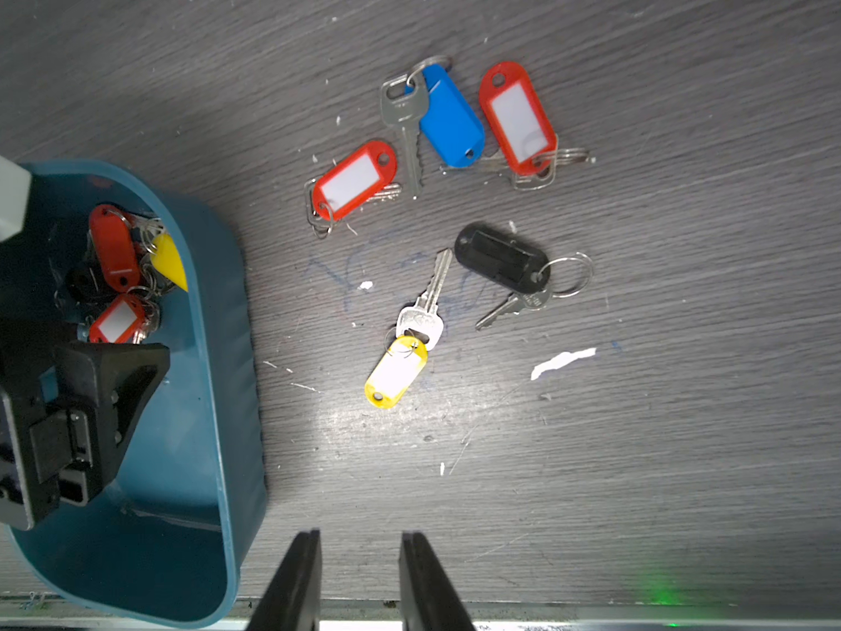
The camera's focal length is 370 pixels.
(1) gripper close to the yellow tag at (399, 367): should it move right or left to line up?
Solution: right
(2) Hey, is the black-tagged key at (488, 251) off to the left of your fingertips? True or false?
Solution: false
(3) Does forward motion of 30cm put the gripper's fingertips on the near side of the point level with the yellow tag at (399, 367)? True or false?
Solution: false
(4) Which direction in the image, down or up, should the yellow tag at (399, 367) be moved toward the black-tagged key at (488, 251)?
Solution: up
